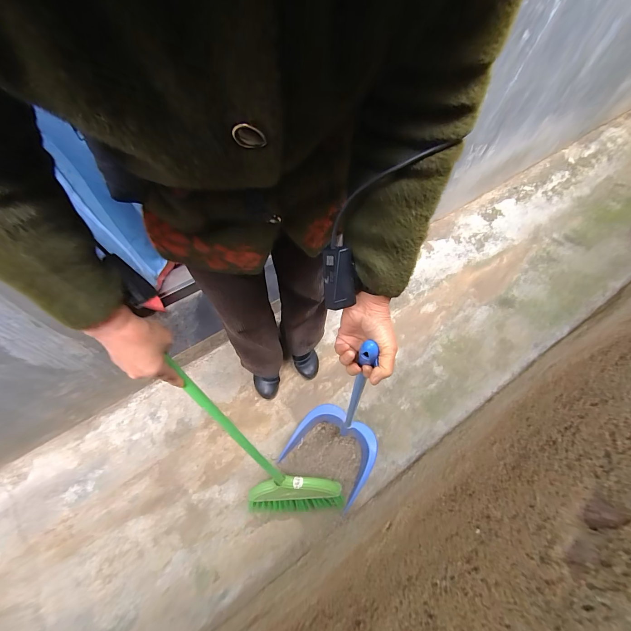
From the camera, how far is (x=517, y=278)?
1321 mm

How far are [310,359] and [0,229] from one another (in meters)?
0.888

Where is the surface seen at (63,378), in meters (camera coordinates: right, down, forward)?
(-0.618, 0.154, 0.768)

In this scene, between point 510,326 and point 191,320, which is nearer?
point 191,320

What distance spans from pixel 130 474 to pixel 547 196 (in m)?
2.050

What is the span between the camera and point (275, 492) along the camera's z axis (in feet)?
2.605

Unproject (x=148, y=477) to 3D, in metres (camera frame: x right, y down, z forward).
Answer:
(-0.498, 0.482, 0.932)

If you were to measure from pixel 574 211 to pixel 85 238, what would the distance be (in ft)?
6.239

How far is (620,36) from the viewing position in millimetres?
1073

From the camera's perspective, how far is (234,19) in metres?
0.156

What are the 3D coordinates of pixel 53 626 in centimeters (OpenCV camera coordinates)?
(-63.9, 75.8, 76.4)

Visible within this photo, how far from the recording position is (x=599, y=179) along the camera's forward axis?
1.558 metres

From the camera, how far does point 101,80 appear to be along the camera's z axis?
17.9 centimetres

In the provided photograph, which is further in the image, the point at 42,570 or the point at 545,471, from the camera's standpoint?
the point at 42,570

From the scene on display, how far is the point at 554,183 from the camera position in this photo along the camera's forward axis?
60.73 inches

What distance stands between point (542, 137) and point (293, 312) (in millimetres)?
1411

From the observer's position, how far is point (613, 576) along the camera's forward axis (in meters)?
0.201

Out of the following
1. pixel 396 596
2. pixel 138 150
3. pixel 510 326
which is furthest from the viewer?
pixel 510 326

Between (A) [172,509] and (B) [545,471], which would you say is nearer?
(B) [545,471]

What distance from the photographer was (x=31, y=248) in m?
0.287

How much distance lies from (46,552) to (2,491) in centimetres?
21.5

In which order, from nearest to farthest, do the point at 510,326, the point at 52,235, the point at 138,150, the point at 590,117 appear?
the point at 138,150 → the point at 52,235 → the point at 510,326 → the point at 590,117

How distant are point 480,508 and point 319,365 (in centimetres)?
74.4
